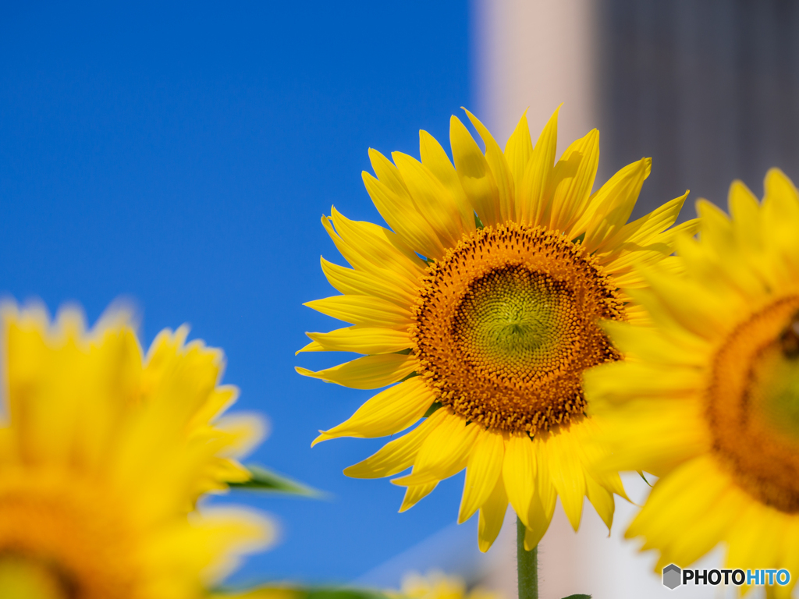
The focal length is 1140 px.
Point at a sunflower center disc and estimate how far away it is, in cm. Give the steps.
Location: (513, 327)
Endpoints: (487, 426), (541, 228)
Span in the image = √((541 − 487)² + (426 − 228)²) = 205 px
Physical span ≈ 9.9 cm
Depth = focal length × physical span ÷ span in the image = 1140 × 9.9 ÷ 205 = 55.1 cm
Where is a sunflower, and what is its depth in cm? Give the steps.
Location: (489, 319)
Endpoints: (460, 520), (524, 118)
Span in the image = √((524 − 460)² + (520 − 118)²) = 407 px
Physical span ≈ 19.5 cm
Depth = focal length × physical span ÷ span in the image = 1140 × 19.5 ÷ 407 = 54.6 cm
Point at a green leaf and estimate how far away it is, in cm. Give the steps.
Location: (275, 483)
Endpoints: (229, 483), (324, 494)
Span in the image = √((324 − 229)² + (494 − 483)²) = 96 px
Physical span ≈ 3.9 cm
Depth = focal length × physical span ÷ span in the image = 1140 × 3.9 ÷ 96 = 46.3 cm
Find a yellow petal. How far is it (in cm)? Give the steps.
Location: (386, 411)
Endpoints: (310, 444), (431, 392)
Span in the image = √((431 − 310)² + (444 − 392)²) = 132 px
Physical span ≈ 6.3 cm
Depth = focal length × physical span ÷ span in the image = 1140 × 6.3 ÷ 132 = 54.4 cm
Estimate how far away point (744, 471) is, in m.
0.419
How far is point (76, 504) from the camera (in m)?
0.349
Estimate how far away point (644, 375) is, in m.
0.429
